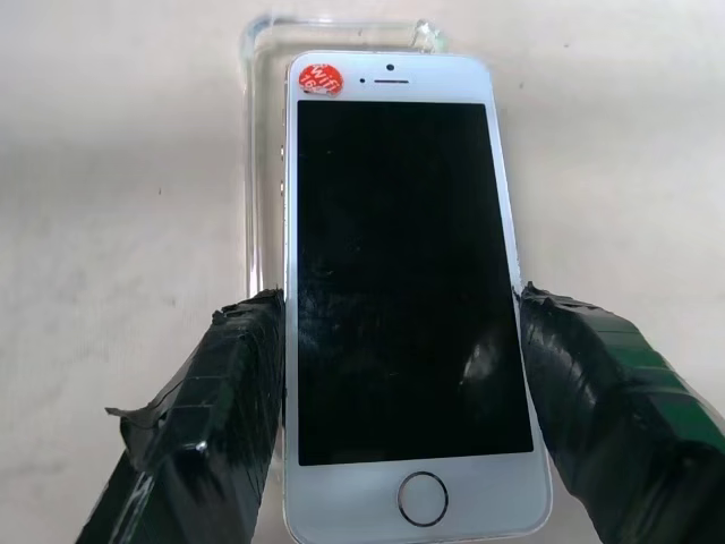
(1) Checking: how far is the white smartphone located at column 397, row 285 from my camera right now in inches?
Solution: about 4.0 in
(2) If I drew a straight line from the white smartphone located at column 397, row 285 to the surface at column 424, row 200, how long would it be in inches?
Solution: about 0.9 in
(3) What's the length of the vector from the surface at column 578, row 202 to the surface at column 343, row 193 in inches?
Solution: about 2.8 in
(4) distance from camera to the surface at column 424, row 200 in inches?
Solution: about 4.3 in
(5) Distance of the surface at column 356, row 141 relative to the surface at column 657, row 19 in inches?
Solution: about 4.7 in
(6) Find the real distance, not the image one, between the surface at column 73, row 445 and the surface at column 591, row 25. In inches, please.
Solution: about 7.5 in
